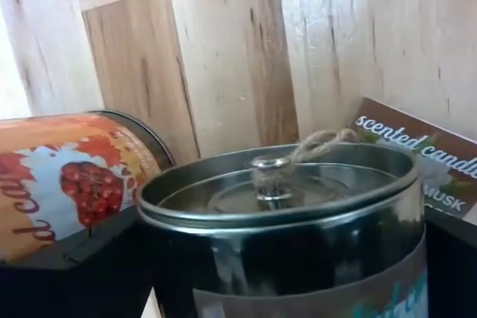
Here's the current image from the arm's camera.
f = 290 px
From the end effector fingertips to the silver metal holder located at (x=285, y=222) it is 5.0 centimetres.
